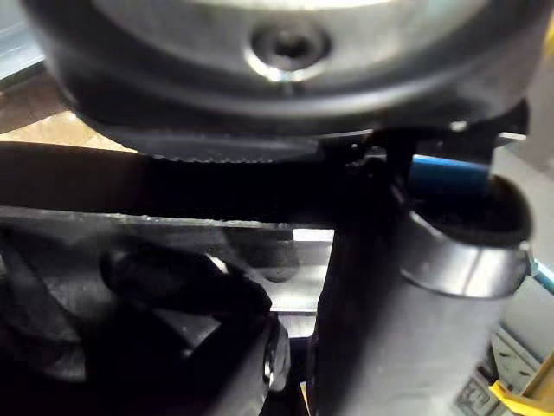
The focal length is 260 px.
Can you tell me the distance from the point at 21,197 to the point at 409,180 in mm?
96

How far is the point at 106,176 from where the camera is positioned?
2.79 inches

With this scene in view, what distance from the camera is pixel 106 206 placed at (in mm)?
67

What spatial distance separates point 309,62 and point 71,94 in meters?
0.046

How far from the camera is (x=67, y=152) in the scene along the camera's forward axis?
0.075 m

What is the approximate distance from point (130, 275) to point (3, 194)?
0.157ft

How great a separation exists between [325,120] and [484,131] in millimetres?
32

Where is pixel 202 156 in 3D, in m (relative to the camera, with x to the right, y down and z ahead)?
(-0.021, -0.016, 0.064)

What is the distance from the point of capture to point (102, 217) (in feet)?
0.220

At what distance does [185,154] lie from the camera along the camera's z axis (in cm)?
6.3

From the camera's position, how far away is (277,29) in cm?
4.0

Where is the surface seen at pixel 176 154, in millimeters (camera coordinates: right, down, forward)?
(-28, -17, 63)

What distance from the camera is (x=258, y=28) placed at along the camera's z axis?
0.040m

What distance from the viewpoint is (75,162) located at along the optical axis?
73 millimetres

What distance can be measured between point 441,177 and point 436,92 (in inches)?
0.59

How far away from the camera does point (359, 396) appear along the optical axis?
0.060 m

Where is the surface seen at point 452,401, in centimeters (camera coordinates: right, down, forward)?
(3.5, 3.8, 5.5)

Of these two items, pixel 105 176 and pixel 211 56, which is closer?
pixel 211 56

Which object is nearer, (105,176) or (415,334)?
(415,334)
